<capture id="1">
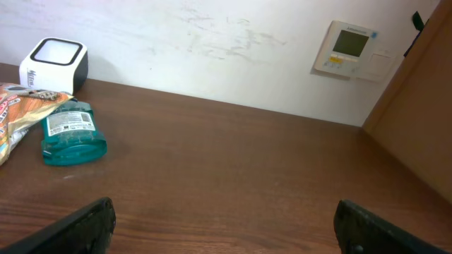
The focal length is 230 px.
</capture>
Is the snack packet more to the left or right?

left

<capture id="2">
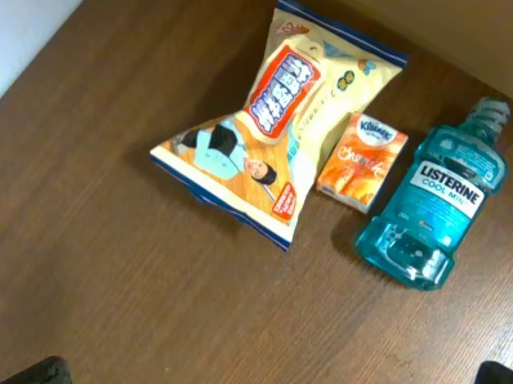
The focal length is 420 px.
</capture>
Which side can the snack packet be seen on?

right

